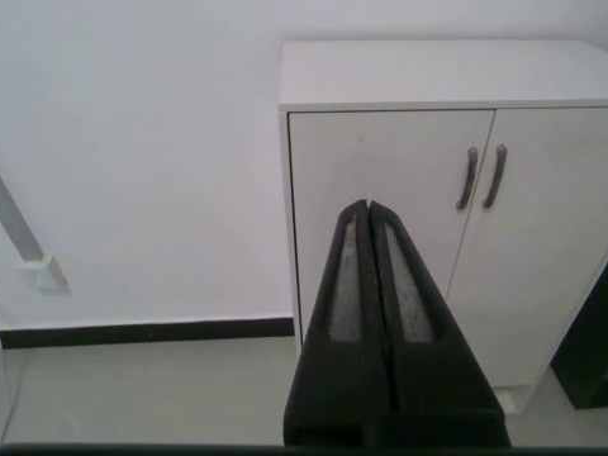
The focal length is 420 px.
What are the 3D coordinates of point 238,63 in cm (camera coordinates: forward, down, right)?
(62.8, -24.4, -9.6)

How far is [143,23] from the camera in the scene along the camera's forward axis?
0.59 metres

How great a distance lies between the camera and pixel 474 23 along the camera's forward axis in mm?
598

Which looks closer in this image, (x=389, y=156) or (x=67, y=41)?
(x=389, y=156)

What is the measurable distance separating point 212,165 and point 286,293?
339mm

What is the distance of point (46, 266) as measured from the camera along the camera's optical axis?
827 millimetres

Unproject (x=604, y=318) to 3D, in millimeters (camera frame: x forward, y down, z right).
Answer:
(733, 169, 561)

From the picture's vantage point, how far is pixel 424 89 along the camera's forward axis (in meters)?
0.43

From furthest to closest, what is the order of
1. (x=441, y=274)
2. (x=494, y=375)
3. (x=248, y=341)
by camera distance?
(x=248, y=341) → (x=494, y=375) → (x=441, y=274)

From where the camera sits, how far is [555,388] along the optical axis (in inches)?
34.58

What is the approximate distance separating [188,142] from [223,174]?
0.255 ft

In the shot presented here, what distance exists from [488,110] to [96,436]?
895 mm

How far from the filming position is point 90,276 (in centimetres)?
87.4

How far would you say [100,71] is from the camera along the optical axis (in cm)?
63.1

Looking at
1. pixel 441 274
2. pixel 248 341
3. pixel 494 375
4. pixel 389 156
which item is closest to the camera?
pixel 389 156

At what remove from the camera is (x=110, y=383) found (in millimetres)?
930

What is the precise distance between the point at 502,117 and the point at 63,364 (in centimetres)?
101.4

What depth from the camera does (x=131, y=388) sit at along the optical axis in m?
0.92

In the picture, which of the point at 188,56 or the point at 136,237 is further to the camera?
the point at 136,237

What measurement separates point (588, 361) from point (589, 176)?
503 millimetres

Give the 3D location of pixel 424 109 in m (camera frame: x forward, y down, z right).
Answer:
(0.414, -0.120, 0.122)

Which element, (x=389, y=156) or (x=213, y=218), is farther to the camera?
(x=213, y=218)

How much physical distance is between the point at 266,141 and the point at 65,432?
716 millimetres
